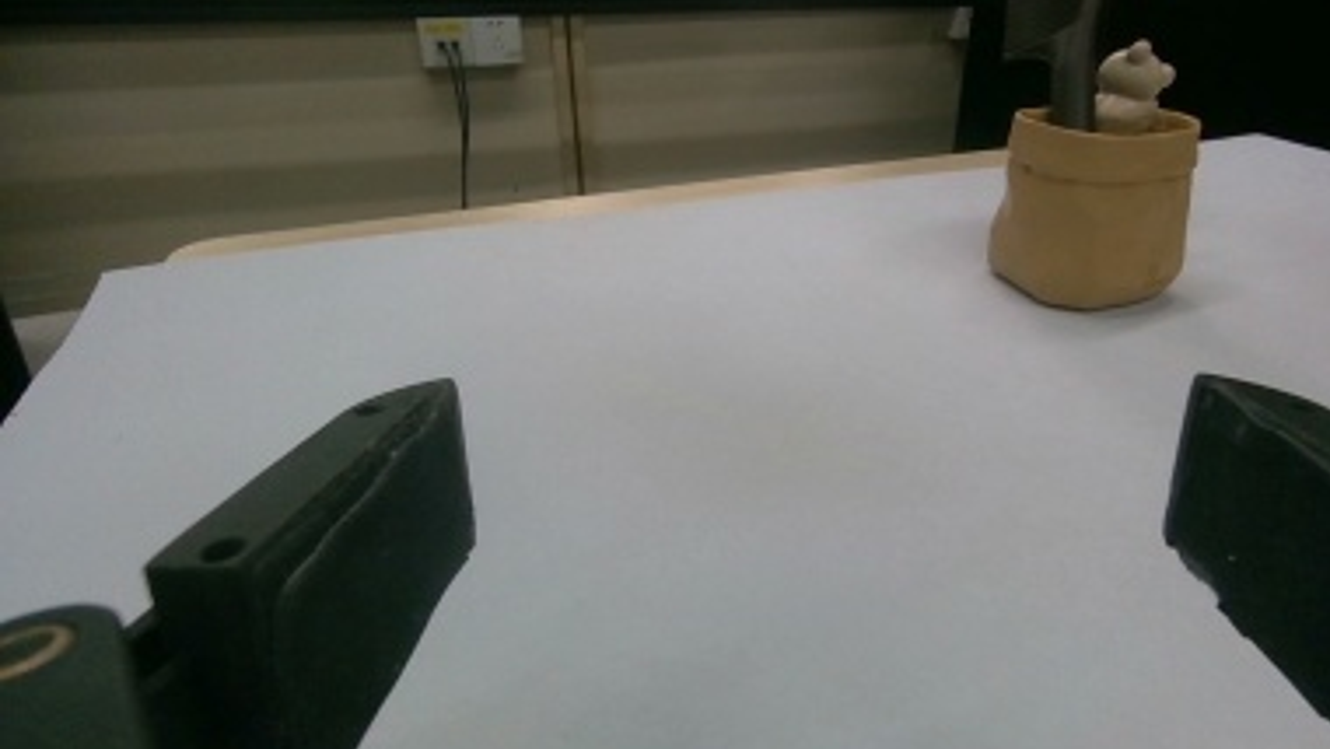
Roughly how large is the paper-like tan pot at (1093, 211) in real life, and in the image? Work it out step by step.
True size ≈ 7.8 cm
Edges: (999, 206), (1188, 211)
Size in the image = √((1188 - 999)² + (211 - 206)²) = 189 px
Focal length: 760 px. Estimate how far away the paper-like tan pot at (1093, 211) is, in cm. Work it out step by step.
Distance from the camera = focal length × true size / size in the image = 760 × 7.8 / 189 = 31.4 cm
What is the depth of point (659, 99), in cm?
153.4
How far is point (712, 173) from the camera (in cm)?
166.1
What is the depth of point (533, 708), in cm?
16.5
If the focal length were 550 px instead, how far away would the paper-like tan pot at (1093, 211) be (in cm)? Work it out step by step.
Distance from the camera = focal length × true size / size in the image = 550 × 7.8 / 189 = 22.7 cm
